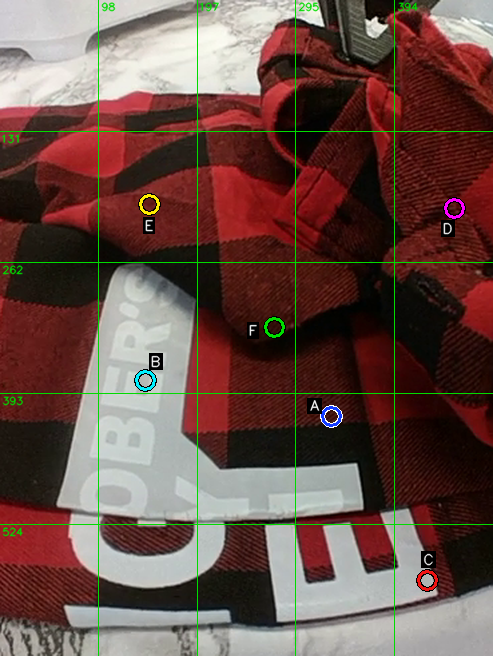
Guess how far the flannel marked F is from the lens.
0.117 m

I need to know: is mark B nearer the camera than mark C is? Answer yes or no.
No

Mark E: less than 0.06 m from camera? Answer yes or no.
No

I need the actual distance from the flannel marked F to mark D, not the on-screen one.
0.054 m

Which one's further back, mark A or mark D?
Mark A

